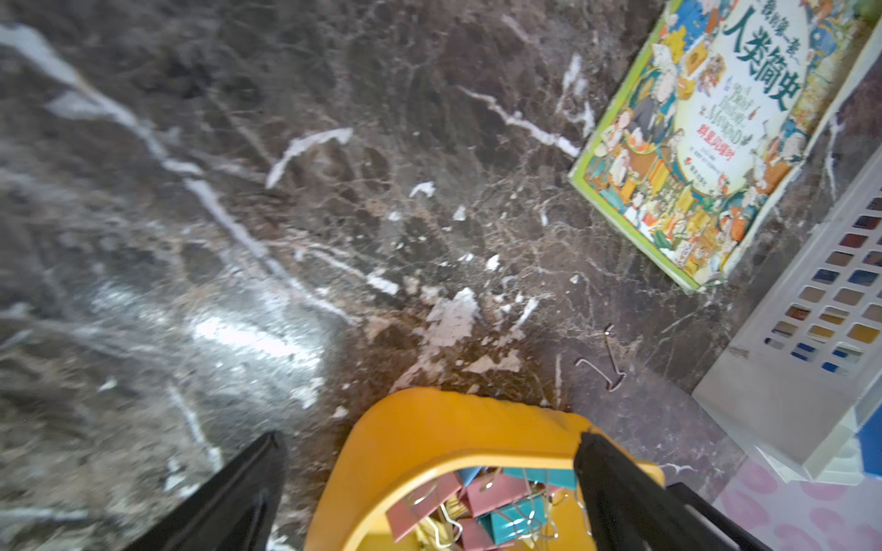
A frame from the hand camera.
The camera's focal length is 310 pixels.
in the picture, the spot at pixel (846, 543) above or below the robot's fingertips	below
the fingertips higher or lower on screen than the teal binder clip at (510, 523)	higher
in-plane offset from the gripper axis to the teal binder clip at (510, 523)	right: 2.3 inches; down: 6.5 inches
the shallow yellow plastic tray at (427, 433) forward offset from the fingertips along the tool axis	1.4 inches
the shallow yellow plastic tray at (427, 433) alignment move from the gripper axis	left: 0.1 inches; down: 1.6 inches
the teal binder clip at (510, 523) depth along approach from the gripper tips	2.4 inches
